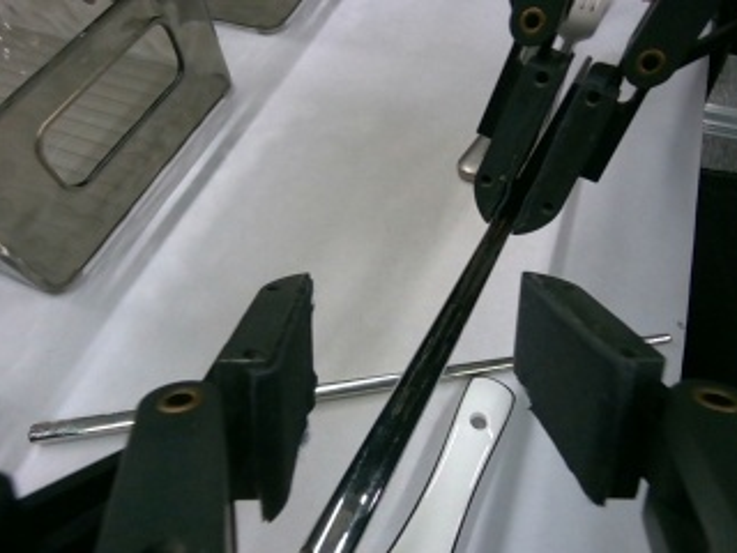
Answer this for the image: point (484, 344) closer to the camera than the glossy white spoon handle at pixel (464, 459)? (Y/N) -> N
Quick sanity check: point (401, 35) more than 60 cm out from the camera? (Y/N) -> N
